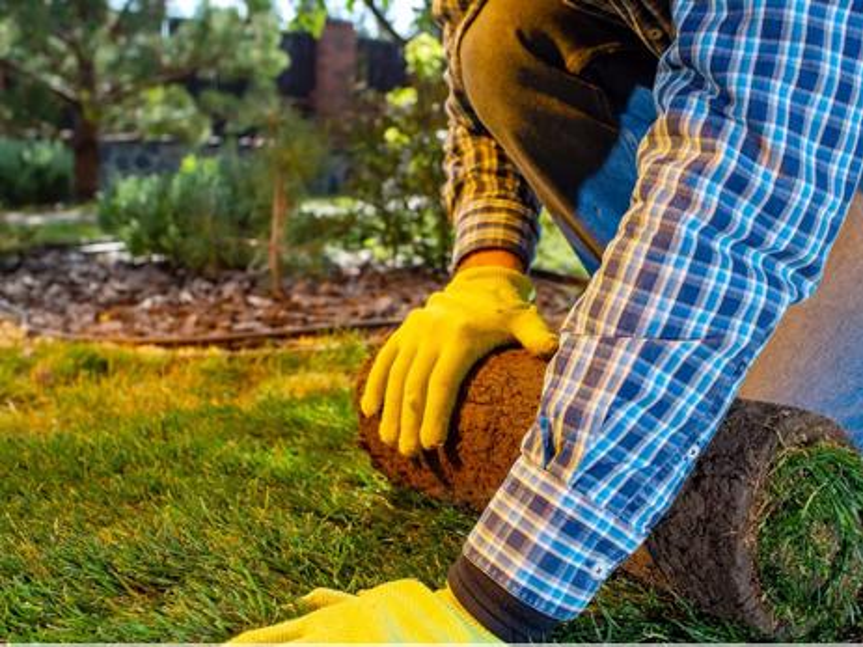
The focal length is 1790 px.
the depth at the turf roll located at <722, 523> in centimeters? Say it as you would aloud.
One hundred forty-four centimetres
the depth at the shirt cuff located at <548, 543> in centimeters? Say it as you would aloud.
One hundred thirty-one centimetres
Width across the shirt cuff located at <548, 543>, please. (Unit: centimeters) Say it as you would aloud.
Eleven centimetres
